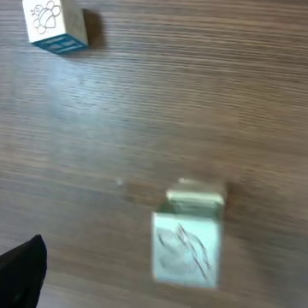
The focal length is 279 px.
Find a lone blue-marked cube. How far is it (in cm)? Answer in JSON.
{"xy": [56, 25], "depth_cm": 18.9}
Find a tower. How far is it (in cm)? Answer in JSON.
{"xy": [184, 244], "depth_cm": 12.1}
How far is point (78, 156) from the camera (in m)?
0.23
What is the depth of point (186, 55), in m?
0.21
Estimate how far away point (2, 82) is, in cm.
23.6
